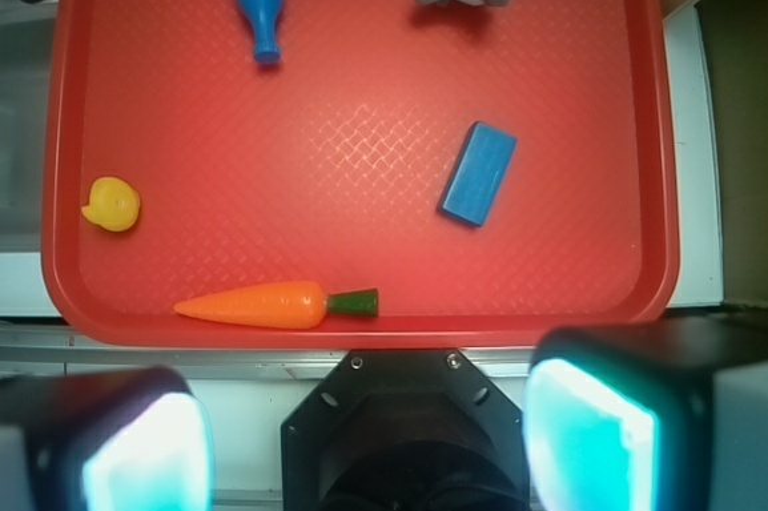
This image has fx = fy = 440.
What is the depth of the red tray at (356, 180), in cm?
27.6
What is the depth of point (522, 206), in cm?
27.3
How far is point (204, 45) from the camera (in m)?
0.276
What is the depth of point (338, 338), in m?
0.255
